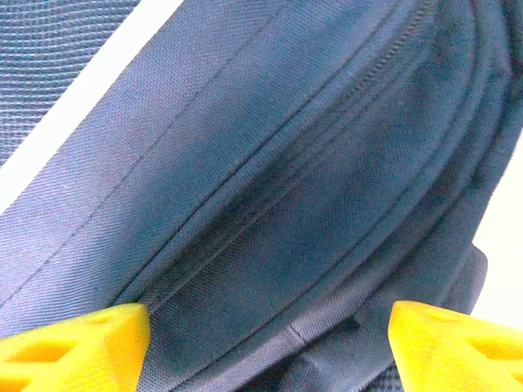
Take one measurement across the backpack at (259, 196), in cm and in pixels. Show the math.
Actual size ≈ 15.6 cm
Endpoints: (20, 196), (489, 196)
Apparent size = 489 - 20 = 469 px
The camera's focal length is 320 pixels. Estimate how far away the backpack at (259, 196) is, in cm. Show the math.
Depth = focal length × actual size / apparent size = 320 × 15.6 / 469 = 10.6 cm
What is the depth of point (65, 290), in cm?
10.0
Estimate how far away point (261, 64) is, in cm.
9.2
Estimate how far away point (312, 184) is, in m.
0.103
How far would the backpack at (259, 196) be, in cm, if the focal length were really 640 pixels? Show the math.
Depth = focal length × actual size / apparent size = 640 × 15.6 / 469 = 21.3 cm
